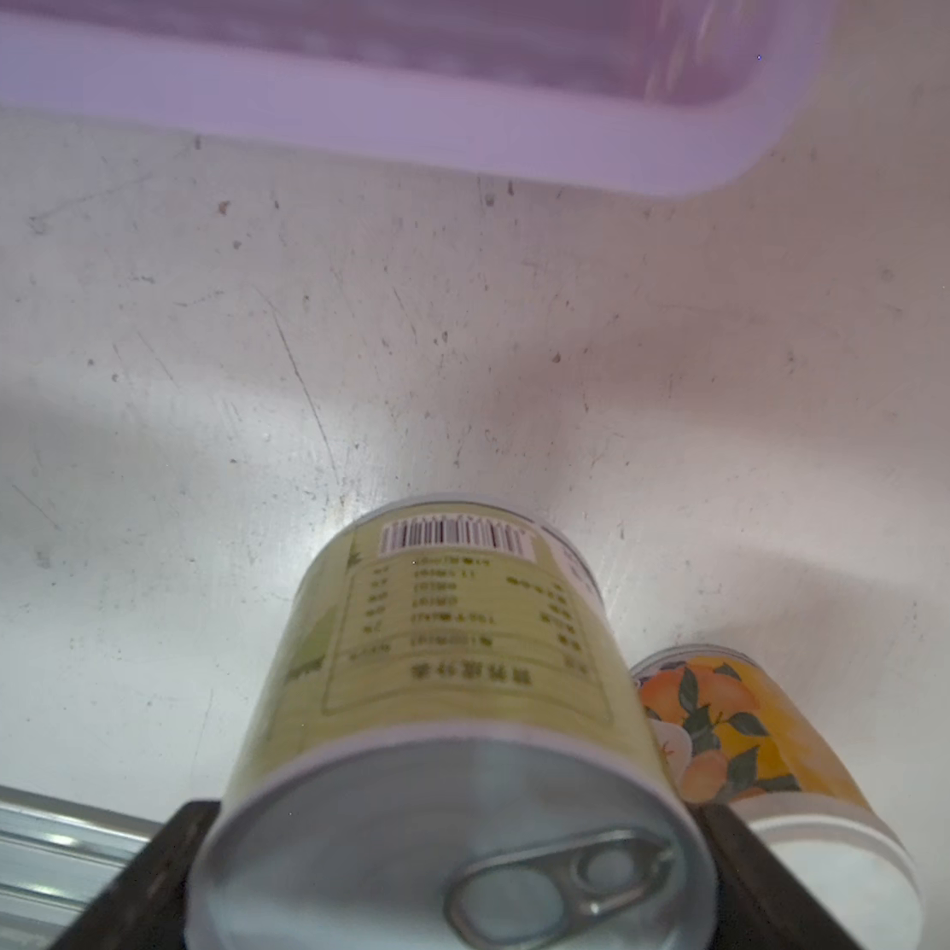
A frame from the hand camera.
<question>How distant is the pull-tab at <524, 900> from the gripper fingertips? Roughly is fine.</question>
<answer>3 cm.</answer>
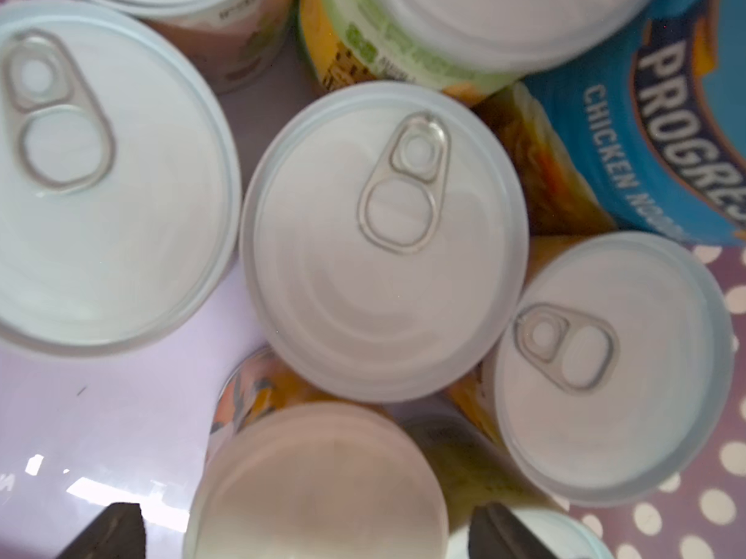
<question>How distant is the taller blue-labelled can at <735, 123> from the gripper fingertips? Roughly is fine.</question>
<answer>11 cm.</answer>
